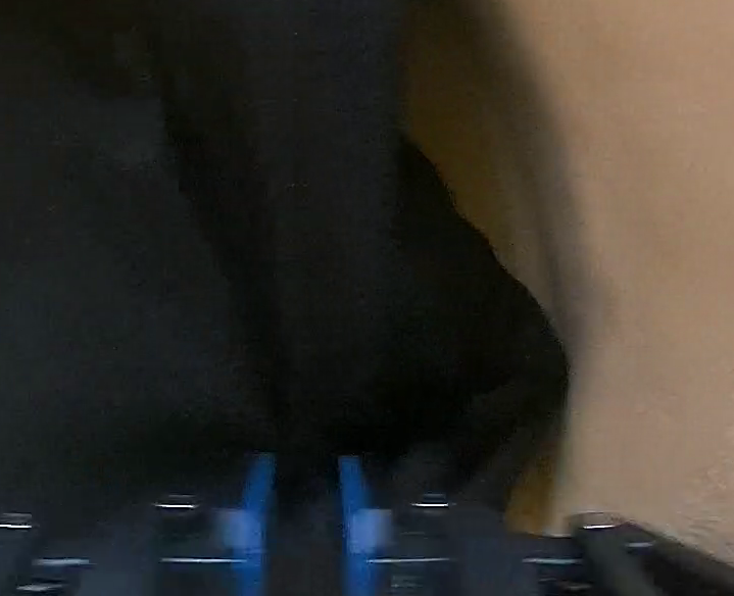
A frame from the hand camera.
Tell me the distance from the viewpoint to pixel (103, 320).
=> That's 12.6 centimeters.
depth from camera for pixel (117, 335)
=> It's about 12.6 centimeters away.
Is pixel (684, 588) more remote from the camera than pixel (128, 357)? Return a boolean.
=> False
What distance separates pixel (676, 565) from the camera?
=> The depth is 8.2 centimeters.
